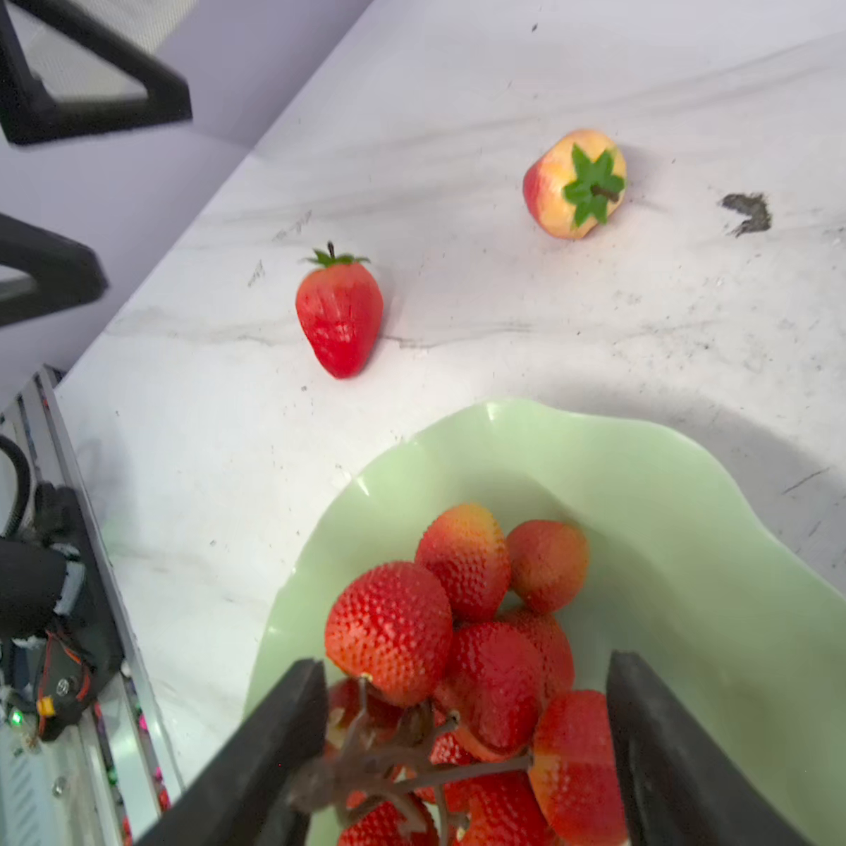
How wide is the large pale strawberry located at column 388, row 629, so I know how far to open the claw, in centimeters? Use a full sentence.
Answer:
The large pale strawberry located at column 388, row 629 has a width of 3.5 cm.
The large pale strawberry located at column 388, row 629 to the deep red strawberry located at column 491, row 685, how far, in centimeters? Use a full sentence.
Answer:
The real-world distance between the large pale strawberry located at column 388, row 629 and the deep red strawberry located at column 491, row 685 is approximately 3.5 cm.
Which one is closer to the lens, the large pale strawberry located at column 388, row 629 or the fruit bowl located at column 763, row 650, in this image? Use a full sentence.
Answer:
Between the large pale strawberry located at column 388, row 629 and the fruit bowl located at column 763, row 650, the lens is nearest to the large pale strawberry.
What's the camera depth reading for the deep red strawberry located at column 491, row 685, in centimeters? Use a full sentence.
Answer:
The distance from the camera to the deep red strawberry located at column 491, row 685 is 13.9 cm.
